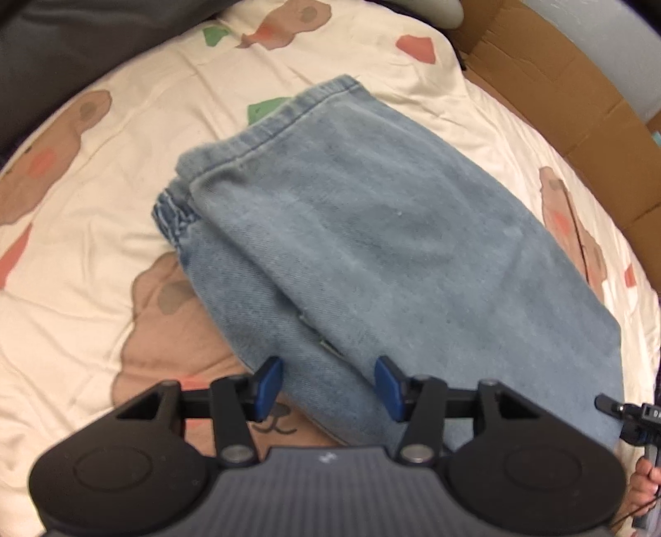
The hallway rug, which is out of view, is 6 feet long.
Compared with the point at column 475, row 183, is the patterned bedsheet at column 83, row 269 closer to the camera? (yes/no)
=> Yes
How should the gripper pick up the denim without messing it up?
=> Grip all the layers together and lift slowly so it doesn't come unfolded.
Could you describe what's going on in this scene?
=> A gripper with blue-tipped fingers is held over a folded piece of blue denim clothing lying on pale fabric printed with brown cartoon animals. Some cardboard is at the upper right, and part of a hand shows at the lower right beside another dark device.
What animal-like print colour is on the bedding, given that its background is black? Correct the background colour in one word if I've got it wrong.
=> Cream
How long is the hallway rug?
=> The hallway rug is 6 feet long.
